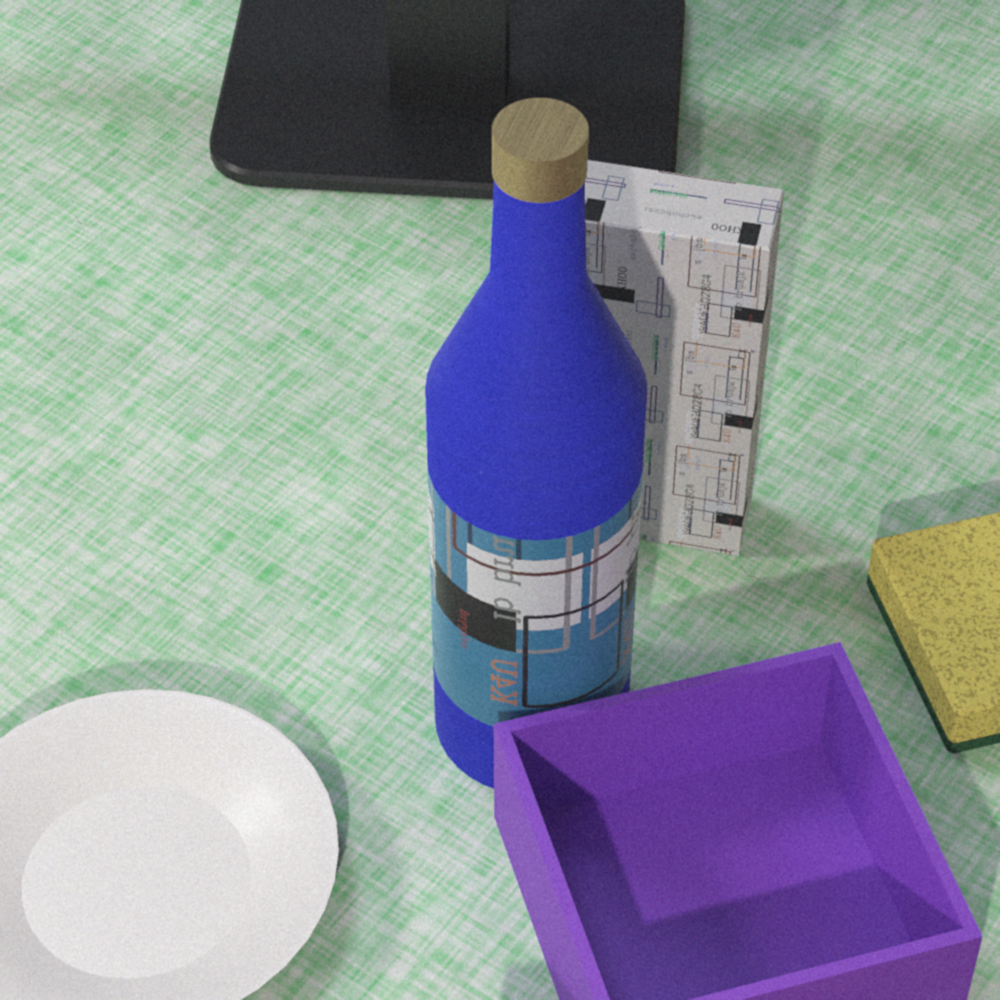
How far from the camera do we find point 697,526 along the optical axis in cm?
111.4

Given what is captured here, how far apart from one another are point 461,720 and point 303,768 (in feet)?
0.204

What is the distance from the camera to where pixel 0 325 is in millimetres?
1212

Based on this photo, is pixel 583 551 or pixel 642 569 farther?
pixel 642 569

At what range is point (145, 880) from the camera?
1.012 metres

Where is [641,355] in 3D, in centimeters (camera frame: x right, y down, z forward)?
(5.4, -5.6, 104.8)

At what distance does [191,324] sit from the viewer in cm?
121.2

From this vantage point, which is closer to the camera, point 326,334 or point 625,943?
point 625,943

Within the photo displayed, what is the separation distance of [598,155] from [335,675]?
31.9 centimetres

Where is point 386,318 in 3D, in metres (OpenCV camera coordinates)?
(-0.051, -0.081, 1.215)

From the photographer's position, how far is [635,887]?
1011 mm

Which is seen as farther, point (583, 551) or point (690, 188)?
point (690, 188)

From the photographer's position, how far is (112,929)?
998mm

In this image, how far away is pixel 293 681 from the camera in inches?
42.49

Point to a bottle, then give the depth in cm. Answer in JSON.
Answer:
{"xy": [532, 459], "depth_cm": 90.2}

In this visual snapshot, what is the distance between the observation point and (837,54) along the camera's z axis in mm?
1337

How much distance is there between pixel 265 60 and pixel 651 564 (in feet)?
1.172

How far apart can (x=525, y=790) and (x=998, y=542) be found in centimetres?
24.1
